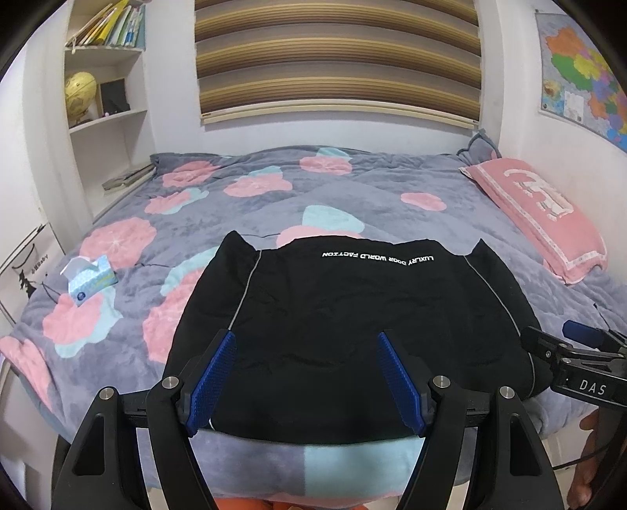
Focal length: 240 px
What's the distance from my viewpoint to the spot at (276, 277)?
The depth is 0.353 meters.
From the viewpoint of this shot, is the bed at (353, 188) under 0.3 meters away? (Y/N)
N
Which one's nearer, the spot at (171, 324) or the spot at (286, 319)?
Should be the spot at (286, 319).
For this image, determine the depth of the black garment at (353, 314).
Maybe 0.293 meters.
